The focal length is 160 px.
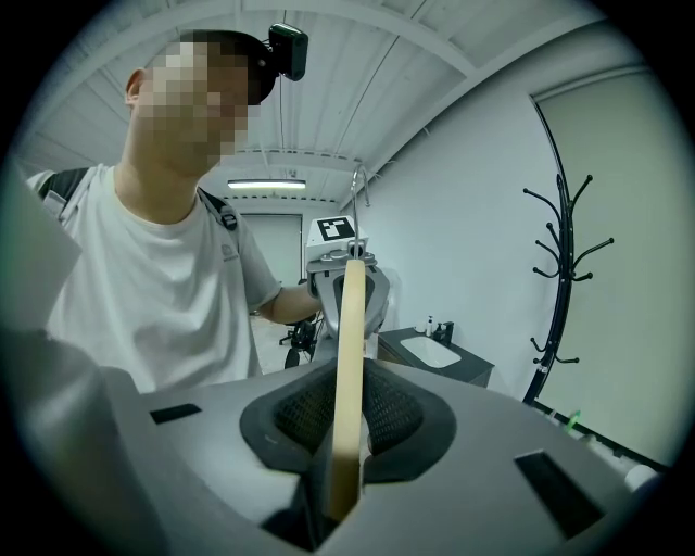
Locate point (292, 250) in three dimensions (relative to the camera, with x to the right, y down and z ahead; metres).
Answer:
(-1.585, -0.747, 4.438)

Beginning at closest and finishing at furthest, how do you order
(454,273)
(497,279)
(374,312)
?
(374,312) < (497,279) < (454,273)

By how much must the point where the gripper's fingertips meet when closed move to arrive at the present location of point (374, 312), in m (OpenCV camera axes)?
(0.033, -0.016, 0.060)

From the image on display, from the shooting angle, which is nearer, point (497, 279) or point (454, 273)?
point (497, 279)

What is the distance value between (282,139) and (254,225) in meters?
3.05

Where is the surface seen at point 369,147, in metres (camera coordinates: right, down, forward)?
(0.288, -1.812, 1.930)

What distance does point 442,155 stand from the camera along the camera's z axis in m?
1.18

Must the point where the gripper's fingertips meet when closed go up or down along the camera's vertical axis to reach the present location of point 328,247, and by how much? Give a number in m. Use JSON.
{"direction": "up", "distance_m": 0.095}

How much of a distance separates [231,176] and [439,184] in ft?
11.70

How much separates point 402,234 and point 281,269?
358.3 centimetres

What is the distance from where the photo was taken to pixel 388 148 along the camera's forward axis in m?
1.72

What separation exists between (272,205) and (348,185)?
2.33 metres

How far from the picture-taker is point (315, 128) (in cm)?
156.7

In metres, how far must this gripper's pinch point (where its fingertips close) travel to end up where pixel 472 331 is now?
1.28

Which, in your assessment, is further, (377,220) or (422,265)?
(377,220)

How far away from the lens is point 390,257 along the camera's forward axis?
7.004ft

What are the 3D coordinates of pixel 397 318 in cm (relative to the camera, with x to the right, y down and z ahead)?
(59.8, 51.3, 193.0)

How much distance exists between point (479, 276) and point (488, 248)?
0.660 feet

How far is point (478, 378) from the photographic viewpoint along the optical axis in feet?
2.31

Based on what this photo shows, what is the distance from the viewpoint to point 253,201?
158.73 inches

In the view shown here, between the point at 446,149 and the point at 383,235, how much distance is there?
4.443ft

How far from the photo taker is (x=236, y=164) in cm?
188.8

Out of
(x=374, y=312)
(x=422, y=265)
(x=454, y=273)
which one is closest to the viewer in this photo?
(x=374, y=312)

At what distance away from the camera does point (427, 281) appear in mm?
1474

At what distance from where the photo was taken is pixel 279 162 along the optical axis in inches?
80.91

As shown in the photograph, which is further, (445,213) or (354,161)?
(354,161)

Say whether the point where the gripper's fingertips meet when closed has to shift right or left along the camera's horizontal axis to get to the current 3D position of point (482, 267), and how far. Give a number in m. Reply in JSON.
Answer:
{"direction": "right", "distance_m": 0.915}
